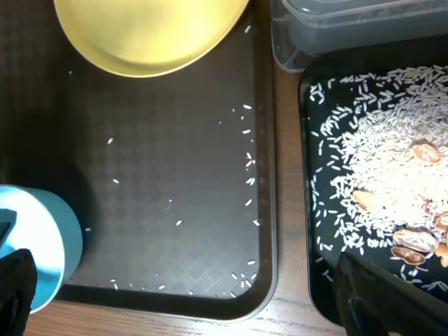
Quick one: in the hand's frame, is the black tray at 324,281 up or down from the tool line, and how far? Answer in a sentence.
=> Viewed through the wrist-mounted camera, the black tray at 324,281 is displaced vertically from the gripper's boresight by 113 mm down.
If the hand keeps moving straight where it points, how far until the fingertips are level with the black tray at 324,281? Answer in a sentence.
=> Along where the gripper points, the separation between its tips and the black tray at 324,281 is 110 mm.
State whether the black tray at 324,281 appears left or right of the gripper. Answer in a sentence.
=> With the gripper as reference, the black tray at 324,281 sits to the right.
